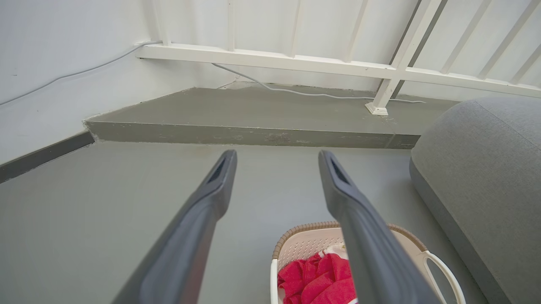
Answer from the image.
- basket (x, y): column 304, row 245
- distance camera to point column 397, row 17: 79 cm
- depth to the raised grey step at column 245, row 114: 71 cm
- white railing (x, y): column 296, row 63
